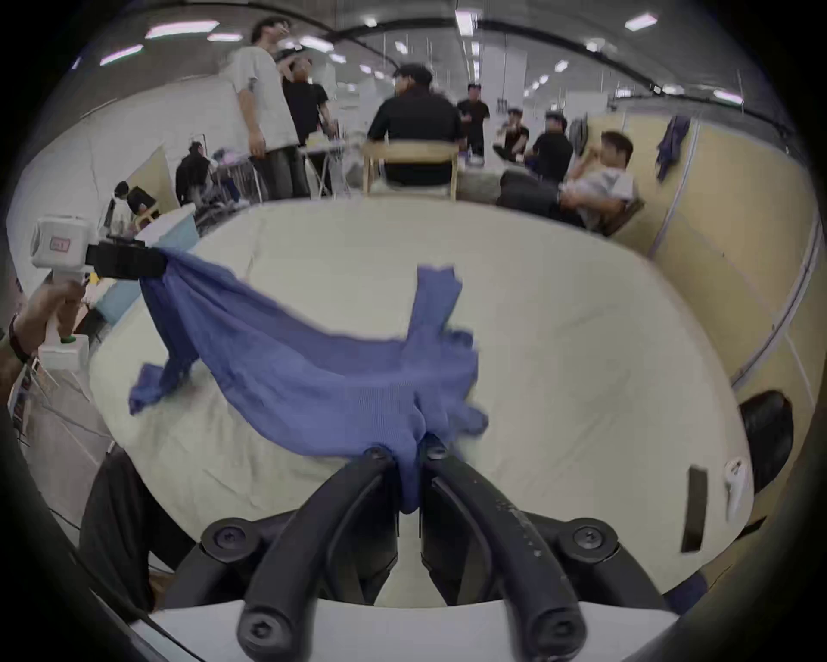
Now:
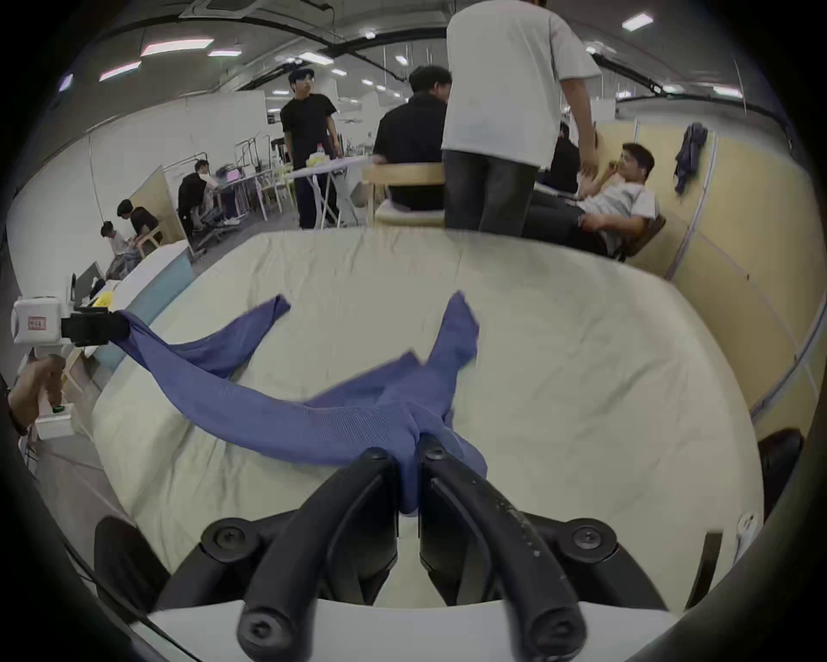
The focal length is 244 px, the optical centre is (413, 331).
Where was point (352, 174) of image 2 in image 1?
[348, 157]
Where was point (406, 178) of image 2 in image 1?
[404, 154]
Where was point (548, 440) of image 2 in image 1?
[514, 343]
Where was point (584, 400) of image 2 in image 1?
[547, 319]
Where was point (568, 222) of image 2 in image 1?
[549, 200]
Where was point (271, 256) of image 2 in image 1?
[274, 220]
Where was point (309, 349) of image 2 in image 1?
[310, 280]
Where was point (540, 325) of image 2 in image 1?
[510, 267]
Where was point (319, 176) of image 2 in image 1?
[317, 158]
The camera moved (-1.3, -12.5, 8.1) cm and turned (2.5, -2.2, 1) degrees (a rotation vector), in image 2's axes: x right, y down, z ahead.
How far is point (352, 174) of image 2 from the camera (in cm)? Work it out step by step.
In image 1: (348, 157)
Lens distortion: too large to triangulate
Estimated depth ≈ 164.1 cm
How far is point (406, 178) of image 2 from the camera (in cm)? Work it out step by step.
In image 1: (404, 154)
Lens distortion: too large to triangulate
Estimated depth ≈ 92.5 cm
